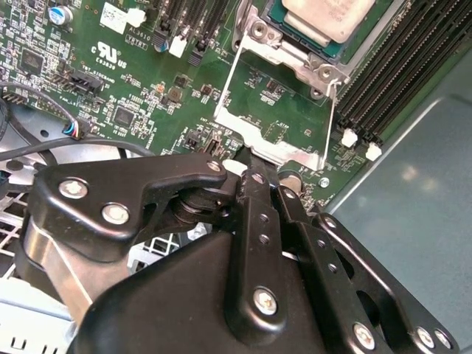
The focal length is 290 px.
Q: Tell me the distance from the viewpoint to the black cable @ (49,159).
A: About 191 mm
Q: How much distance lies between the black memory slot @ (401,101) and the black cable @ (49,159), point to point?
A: About 229 mm
